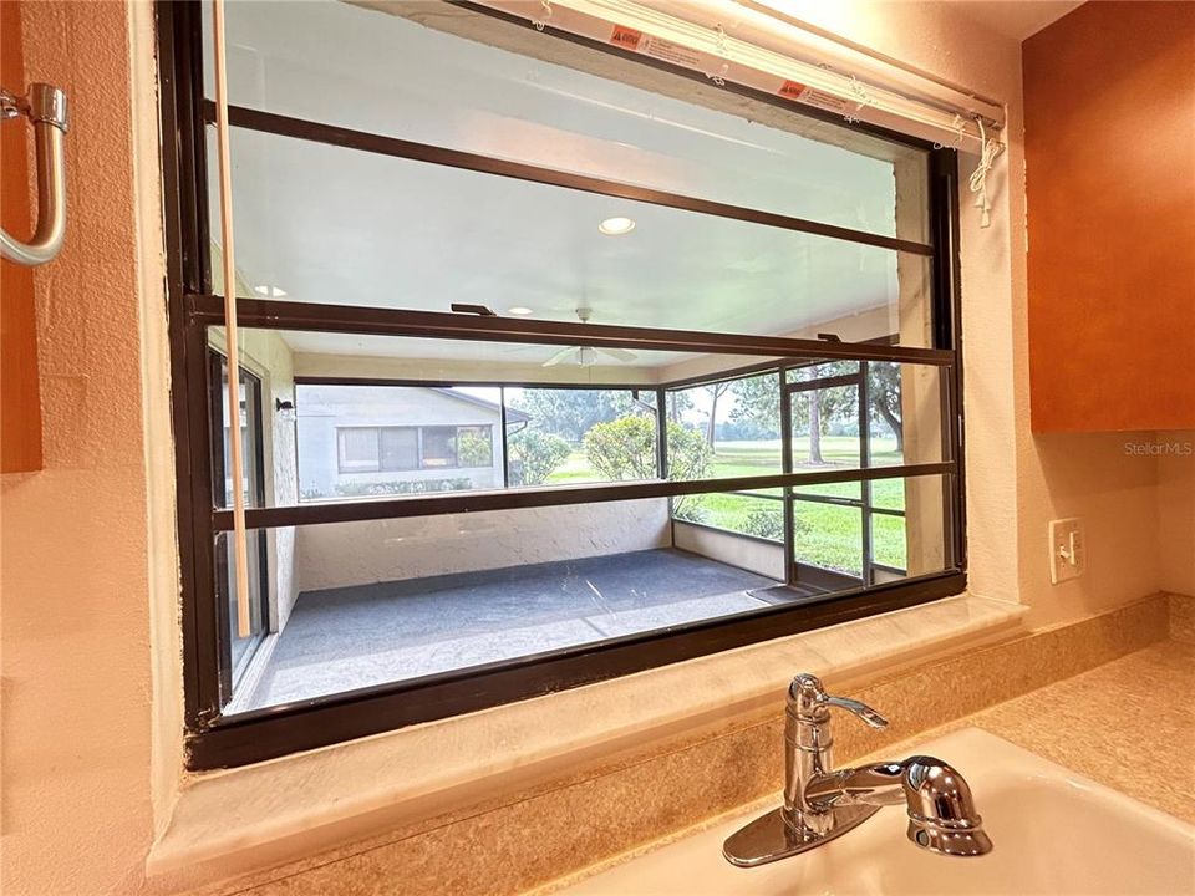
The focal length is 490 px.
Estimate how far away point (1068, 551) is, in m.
1.001
